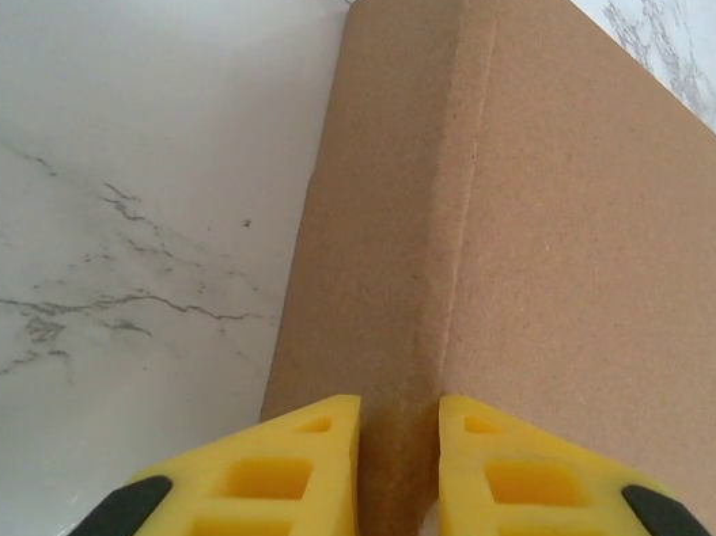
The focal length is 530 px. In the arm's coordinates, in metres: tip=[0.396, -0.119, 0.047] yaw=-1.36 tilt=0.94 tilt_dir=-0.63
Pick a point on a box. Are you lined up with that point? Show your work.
Box: at (612, 277)
Where the gripper would land, going straight down: (285, 397)
Offset right in the image ~ 0.063 m
Offset up in the image ~ 0.028 m
Image right, in the arm's axes = (cos(yaw), sin(yaw)) = (cos(-1.36), sin(-1.36)) = (0.209, -0.978)
Image up, in the arm's axes = (-sin(yaw), cos(yaw)) = (0.978, 0.209)
Move = offset right * image right + offset up * image up = 0.063 * (0.209, -0.978) + 0.028 * (0.978, 0.209) = (0.041, -0.056) m
New position = tip + move = (0.396, -0.119) + (0.041, -0.056) = (0.437, -0.175) m
Distance to move = sqrt(0.041**2 + (-0.056)**2) = 0.069 m
Lined up (within 0.02 m)? 0.069 >= 0.02, so no
